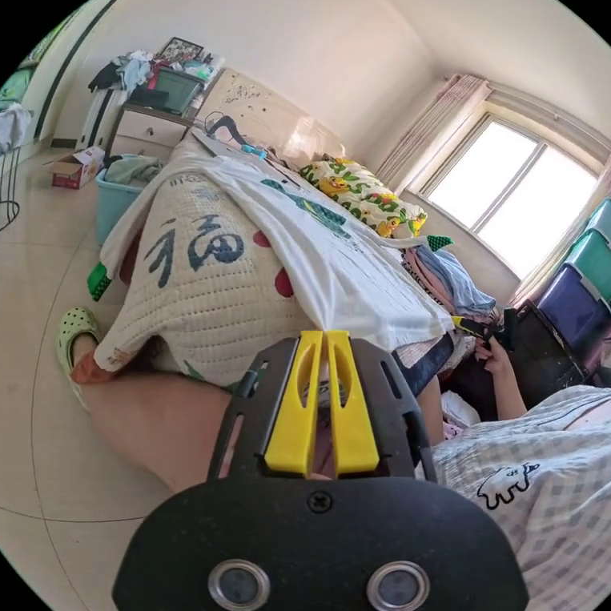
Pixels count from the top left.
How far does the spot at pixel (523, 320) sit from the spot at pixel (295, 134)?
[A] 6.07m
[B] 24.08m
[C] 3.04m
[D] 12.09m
[C] 3.04m
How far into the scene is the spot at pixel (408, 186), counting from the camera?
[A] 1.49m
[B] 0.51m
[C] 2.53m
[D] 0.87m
[C] 2.53m
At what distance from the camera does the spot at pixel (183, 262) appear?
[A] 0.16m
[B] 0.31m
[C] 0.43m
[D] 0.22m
[D] 0.22m
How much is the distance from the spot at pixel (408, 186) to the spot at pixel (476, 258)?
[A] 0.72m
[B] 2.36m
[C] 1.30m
[C] 1.30m
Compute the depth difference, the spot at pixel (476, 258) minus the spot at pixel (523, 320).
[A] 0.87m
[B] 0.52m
[A] 0.87m
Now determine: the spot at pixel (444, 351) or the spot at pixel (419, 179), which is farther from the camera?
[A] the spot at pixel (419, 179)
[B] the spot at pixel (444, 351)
[A] the spot at pixel (419, 179)
